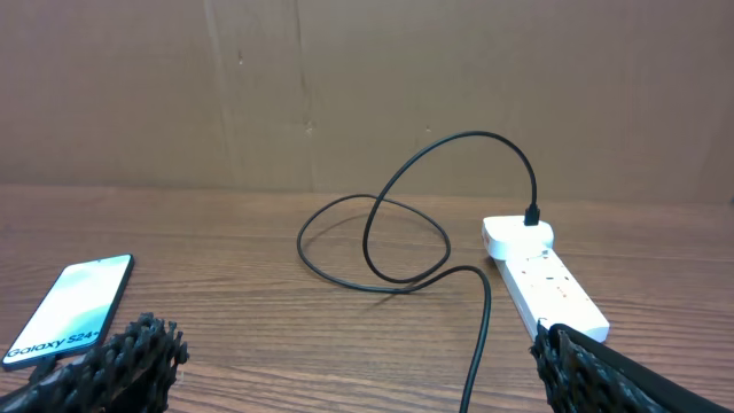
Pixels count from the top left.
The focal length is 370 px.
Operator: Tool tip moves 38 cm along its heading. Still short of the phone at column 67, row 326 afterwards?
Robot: Nope
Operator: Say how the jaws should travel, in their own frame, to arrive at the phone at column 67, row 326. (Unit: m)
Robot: left 0.29, then down 0.18, then forward 0.20
